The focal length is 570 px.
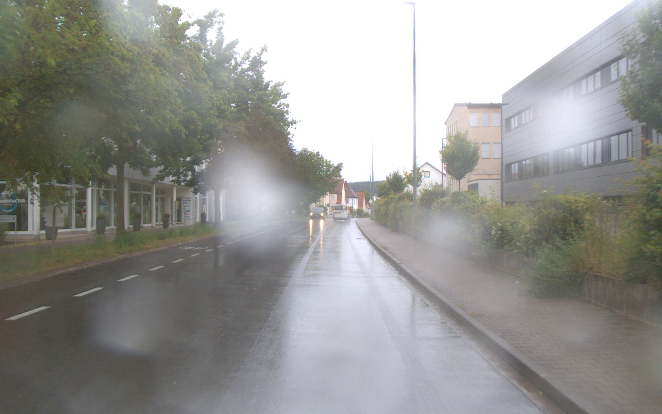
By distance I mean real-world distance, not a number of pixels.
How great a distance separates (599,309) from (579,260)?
3.39 ft

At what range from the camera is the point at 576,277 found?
8833mm

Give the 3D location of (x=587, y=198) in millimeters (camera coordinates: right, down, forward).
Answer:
(4071, -123, 9070)

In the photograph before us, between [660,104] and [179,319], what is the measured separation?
9.71m

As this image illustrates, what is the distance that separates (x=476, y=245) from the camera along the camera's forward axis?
15.1 metres

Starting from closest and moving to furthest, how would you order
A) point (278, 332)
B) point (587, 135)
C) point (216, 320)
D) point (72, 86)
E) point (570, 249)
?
point (278, 332) < point (216, 320) < point (570, 249) < point (72, 86) < point (587, 135)

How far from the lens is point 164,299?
9.44m

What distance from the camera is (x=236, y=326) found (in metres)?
7.37

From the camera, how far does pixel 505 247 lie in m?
12.8

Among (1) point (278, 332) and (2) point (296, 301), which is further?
(2) point (296, 301)

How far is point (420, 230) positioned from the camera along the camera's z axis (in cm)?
2478

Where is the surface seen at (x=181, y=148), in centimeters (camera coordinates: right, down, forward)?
(-558, -207, 2157)

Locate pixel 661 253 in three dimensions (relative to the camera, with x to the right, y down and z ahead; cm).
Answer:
(390, 53, 672)

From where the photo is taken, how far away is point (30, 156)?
42.4 ft

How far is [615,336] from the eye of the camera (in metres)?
6.30

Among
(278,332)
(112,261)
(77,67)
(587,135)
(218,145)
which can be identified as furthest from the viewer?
(587,135)

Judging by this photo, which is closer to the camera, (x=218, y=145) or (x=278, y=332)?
(x=278, y=332)

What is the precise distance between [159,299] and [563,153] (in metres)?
36.3

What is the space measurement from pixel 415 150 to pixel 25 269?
17153 millimetres

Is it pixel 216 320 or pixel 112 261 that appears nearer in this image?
pixel 216 320

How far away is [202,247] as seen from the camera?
21.4m

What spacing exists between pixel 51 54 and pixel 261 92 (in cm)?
2649

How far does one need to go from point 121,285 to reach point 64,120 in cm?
374
